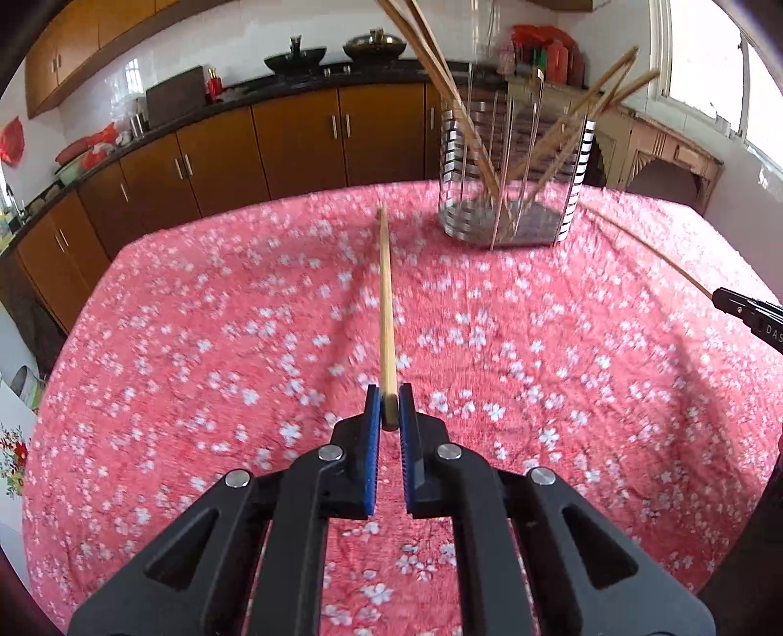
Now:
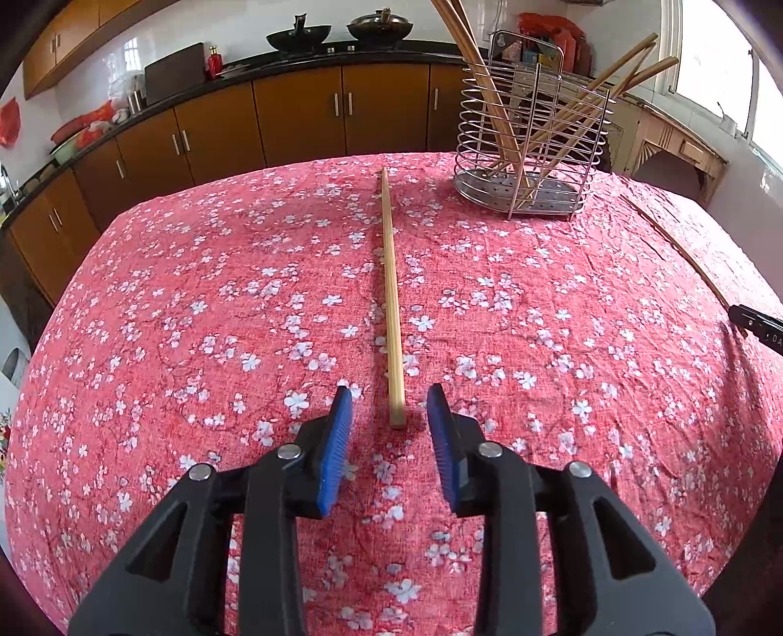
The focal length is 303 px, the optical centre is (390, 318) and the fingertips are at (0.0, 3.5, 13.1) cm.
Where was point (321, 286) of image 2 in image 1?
[312, 327]
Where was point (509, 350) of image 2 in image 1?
[480, 384]
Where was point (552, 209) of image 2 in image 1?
[535, 237]
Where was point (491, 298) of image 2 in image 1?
[466, 335]
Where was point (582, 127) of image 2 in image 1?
[561, 155]
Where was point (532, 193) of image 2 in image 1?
[513, 224]
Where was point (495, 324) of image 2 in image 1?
[469, 359]
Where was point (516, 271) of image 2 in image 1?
[493, 306]
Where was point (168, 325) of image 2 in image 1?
[176, 360]
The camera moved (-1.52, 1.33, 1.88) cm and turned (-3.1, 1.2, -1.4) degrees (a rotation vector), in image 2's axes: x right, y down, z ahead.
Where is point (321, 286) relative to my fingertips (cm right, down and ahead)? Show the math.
Match in image 1: (312, 327)
Lens distortion: small
Without the rotation = (312, 327) rotated by (3.1, -1.2, 1.4) degrees = (305, 309)
Parallax in y = 309 - 286 = 23 px
Pixels from centre = 309 - 318 = -9 px
Depth = (focal length × move down - pixels from centre × move ahead) / parallax = (303 × 1.33 - (-9) × 1.88) / 23 = (402.99 - (-16.92)) / 23 = 419.91 / 23 = 18.3 cm
Right of the camera = (x - centre x) × depth / focal length = (321 - 390) × 18.3 / 303 = -4.2 cm
Down from the camera = (y - centre y) × depth / focal length = (286 - 318) × 18.3 / 303 = -1.9 cm
Offset = (right, down, depth) - fingertips = (-4.2, -1.9, 18.3) - (0.0, 3.5, 13.1) = (-4.2, -5.4, 5.2) cm
Between the fingers? no
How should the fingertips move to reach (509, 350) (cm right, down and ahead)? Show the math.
Match in image 1: (480, 384)
Lens distortion: small
Without the rotation = (480, 384) rotated by (3.1, -1.2, 1.4) degrees = (471, 369)
Parallax in x = 471 - 509 = -38 px
Pixels from centre = 471 - 390 = 81 px
Depth = (focal length × move right - pixels from centre × move ahead) / parallax = (303 × (-1.52) - 81 × 1.88) / (-38) = (-460.56 - 152.28) / (-38) = -612.84 / (-38) = 16.1 cm
Right of the camera ≈ 6.7 cm
Down from the camera ≈ 1.8 cm
Offset = (right, down, depth) - fingertips = (6.7, 1.8, 16.1) - (0.0, 3.5, 13.1) = (6.7, -1.7, 3.0) cm
Between the fingers? no
